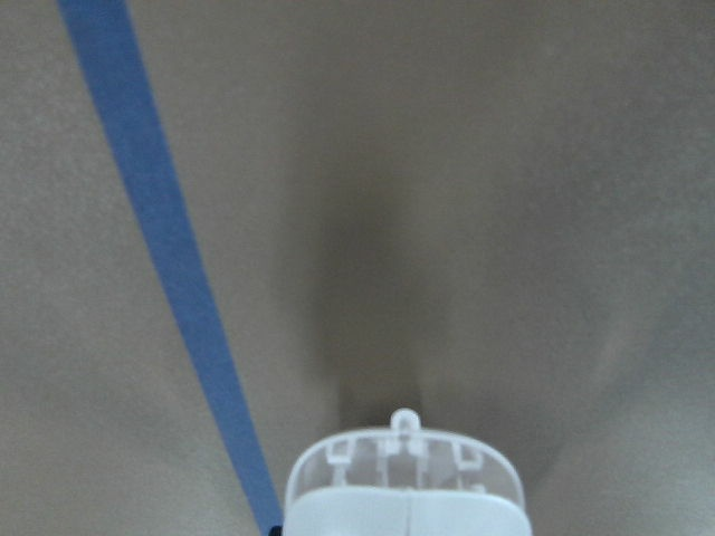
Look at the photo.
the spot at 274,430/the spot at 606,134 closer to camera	spot at 606,134
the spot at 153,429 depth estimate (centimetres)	14.5
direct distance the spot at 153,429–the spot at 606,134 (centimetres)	13.3
